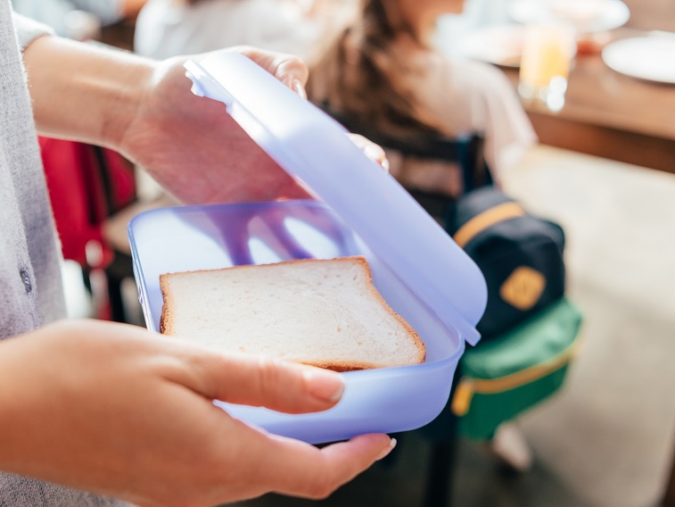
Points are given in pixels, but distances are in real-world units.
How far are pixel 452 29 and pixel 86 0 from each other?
114 cm

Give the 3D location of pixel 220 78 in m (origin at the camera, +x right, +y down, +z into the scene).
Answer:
(-0.10, -0.14, 0.61)

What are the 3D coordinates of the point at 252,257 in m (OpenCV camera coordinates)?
(-0.09, 0.00, 0.79)

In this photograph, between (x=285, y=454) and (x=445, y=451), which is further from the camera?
(x=445, y=451)

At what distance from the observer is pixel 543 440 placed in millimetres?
1903

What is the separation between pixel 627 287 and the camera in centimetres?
246

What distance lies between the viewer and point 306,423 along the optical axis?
55cm

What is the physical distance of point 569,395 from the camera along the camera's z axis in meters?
2.04

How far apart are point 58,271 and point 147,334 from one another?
0.93ft

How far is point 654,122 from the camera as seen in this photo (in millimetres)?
1501

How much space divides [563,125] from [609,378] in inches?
33.5

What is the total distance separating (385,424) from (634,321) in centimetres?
192

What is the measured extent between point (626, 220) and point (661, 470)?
1190 millimetres

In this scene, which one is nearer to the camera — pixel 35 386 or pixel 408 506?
pixel 35 386

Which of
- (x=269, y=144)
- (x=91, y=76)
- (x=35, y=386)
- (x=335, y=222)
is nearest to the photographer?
(x=35, y=386)

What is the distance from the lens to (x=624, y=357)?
217 centimetres

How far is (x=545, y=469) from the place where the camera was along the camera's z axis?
1819 mm

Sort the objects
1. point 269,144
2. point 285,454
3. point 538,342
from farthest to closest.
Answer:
point 538,342
point 269,144
point 285,454

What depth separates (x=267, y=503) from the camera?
1693 mm

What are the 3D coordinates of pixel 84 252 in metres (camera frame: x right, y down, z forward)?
(-0.58, 0.00, 1.68)

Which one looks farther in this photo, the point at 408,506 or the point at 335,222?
the point at 408,506

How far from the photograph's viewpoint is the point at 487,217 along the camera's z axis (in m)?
1.32

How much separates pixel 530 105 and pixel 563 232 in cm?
33
